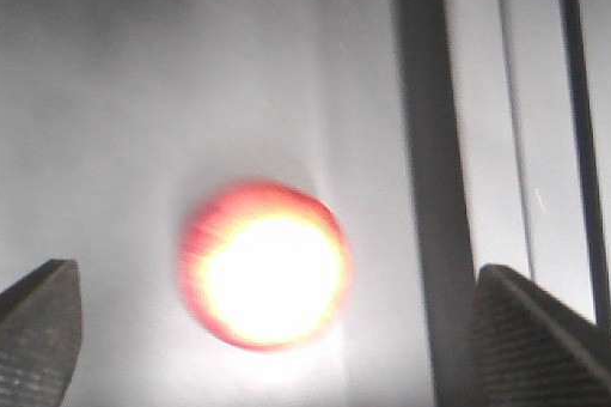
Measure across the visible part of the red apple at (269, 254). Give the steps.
Real span ≈ 7.1 cm
Endpoints: (227, 341), (301, 192)
Span in pixels = √((301 − 227)² + (341 − 192)²) = 166 px
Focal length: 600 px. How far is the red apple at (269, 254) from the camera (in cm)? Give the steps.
Depth = focal length × real span ÷ span in pixels = 600 × 7.1 ÷ 166 = 25.7 cm
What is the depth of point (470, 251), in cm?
26.8
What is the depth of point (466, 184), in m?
0.266
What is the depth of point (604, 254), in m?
0.320
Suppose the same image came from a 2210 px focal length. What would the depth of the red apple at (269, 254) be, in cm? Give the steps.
Depth = focal length × real span ÷ span in pixels = 2210 × 7.1 ÷ 166 = 94.5 cm
